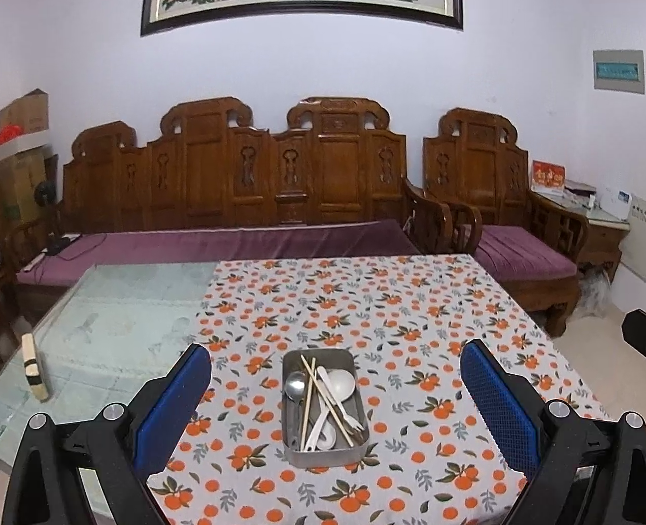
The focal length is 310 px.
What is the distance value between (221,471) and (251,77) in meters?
1.633

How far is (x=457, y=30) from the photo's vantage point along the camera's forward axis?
1.260 metres

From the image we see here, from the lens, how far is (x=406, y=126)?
1.513 m

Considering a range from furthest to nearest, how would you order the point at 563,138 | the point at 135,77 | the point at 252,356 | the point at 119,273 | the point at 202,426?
the point at 563,138, the point at 135,77, the point at 119,273, the point at 252,356, the point at 202,426

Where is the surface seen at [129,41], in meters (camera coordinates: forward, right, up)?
(1.201, -1.140, 1.262)

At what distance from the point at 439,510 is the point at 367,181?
4.785 feet

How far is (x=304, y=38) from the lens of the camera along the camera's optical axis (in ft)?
4.278

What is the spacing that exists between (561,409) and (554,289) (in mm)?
1462

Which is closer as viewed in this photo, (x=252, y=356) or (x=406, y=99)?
(x=252, y=356)

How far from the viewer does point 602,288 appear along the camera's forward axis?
4.418 feet

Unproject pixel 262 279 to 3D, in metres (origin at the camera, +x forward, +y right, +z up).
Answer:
(0.877, -0.172, -0.047)

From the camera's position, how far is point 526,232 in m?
1.475

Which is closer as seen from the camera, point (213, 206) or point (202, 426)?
point (202, 426)

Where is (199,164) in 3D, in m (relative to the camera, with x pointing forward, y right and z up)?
(1.497, -0.655, 0.509)

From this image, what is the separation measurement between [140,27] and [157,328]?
1.708m

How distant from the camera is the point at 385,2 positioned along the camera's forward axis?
47.19 inches

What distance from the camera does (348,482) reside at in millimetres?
362

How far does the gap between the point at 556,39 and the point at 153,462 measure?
8.080 ft

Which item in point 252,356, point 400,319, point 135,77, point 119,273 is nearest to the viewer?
point 252,356

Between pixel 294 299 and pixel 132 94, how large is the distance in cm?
157.2

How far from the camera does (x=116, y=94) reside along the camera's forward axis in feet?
4.385

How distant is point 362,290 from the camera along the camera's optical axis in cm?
82.0

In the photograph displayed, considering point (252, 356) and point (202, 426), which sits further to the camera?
point (252, 356)
